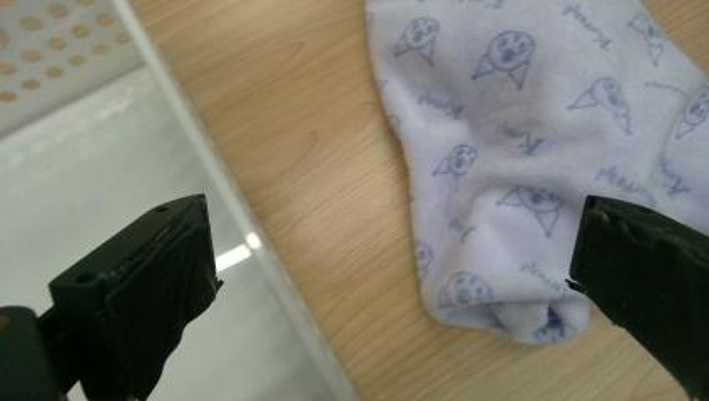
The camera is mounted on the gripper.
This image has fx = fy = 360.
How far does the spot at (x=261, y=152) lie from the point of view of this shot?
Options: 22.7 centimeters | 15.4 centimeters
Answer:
22.7 centimeters
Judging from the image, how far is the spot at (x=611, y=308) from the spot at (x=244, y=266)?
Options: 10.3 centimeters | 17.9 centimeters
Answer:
17.9 centimeters
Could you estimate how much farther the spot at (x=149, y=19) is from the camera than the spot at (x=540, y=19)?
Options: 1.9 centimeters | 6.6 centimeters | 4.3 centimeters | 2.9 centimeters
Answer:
6.6 centimeters
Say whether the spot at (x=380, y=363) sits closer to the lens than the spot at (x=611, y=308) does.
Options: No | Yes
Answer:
No
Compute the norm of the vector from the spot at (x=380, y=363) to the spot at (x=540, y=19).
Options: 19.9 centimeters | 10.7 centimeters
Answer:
19.9 centimeters
